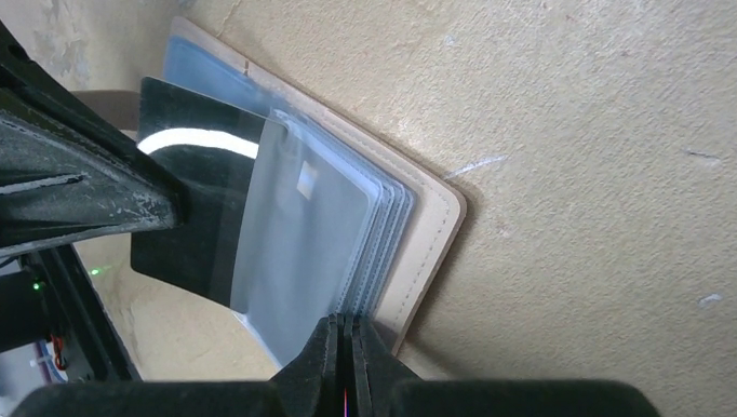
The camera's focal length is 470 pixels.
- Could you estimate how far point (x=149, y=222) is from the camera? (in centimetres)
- 17.2 cm.
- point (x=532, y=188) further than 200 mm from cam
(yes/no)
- No.
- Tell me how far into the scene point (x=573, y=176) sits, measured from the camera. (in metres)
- 0.111 m.
